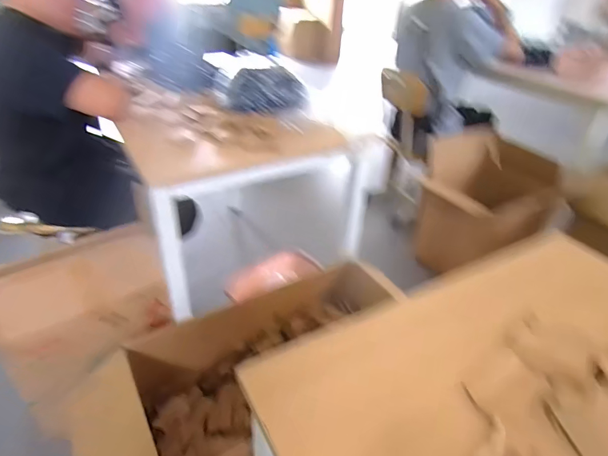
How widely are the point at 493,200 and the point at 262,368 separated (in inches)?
60.88

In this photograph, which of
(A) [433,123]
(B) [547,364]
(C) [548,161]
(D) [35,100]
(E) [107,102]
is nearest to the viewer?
(B) [547,364]

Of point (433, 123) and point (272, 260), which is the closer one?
point (272, 260)

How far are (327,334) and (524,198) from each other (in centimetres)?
140.5

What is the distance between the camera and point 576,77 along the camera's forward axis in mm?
1660

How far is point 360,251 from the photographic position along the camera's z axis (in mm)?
2036

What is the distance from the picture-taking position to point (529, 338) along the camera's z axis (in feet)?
1.60

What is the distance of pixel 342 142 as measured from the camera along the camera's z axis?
108.5 centimetres

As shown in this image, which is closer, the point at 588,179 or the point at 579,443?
the point at 579,443

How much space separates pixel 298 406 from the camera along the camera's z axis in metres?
0.41

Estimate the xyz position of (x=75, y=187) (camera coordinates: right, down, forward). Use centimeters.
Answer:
(-78.5, -14.1, 136.7)

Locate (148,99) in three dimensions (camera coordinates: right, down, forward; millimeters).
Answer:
(-463, -383, 1182)

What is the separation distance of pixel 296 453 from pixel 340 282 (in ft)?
2.89

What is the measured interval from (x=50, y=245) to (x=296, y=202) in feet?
3.96

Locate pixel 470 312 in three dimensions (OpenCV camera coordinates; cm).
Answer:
(22.4, 11.3, 53.3)

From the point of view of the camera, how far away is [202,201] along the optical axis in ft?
6.57

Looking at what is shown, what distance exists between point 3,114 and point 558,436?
1.63 metres

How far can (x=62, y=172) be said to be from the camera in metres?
1.31

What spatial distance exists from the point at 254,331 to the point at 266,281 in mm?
260

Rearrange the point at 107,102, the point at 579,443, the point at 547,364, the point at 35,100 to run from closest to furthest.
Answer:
the point at 579,443, the point at 547,364, the point at 107,102, the point at 35,100

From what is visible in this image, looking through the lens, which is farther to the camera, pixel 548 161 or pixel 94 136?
pixel 548 161

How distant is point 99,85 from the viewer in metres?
1.07

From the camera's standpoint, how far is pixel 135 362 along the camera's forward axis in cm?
96.4
